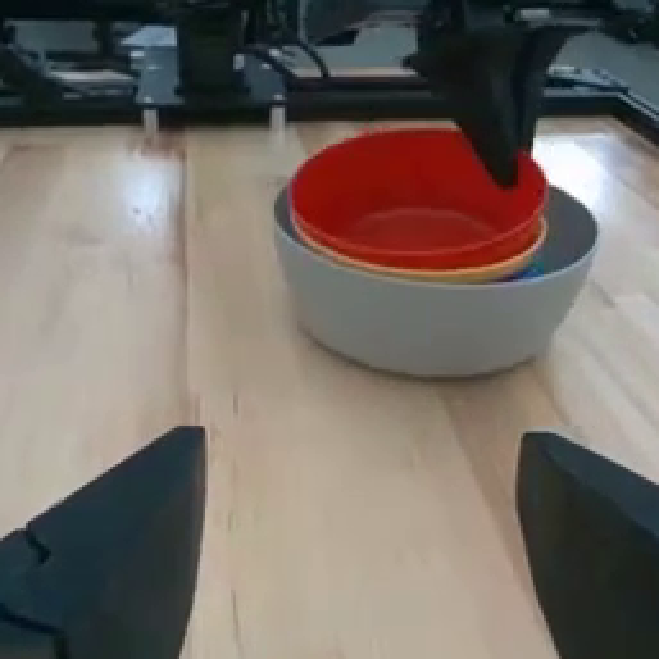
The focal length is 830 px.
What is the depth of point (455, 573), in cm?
29.9
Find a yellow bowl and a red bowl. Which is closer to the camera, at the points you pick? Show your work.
Yellow bowl: at (493, 273), depth ≈ 36.8 cm
Red bowl: at (401, 206), depth ≈ 45.4 cm
Compare the depths: 36.8 < 45.4
Closer to the camera: yellow bowl
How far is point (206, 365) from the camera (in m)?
0.403
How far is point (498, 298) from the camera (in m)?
0.361
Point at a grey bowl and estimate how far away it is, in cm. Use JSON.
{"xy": [419, 329], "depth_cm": 37.0}
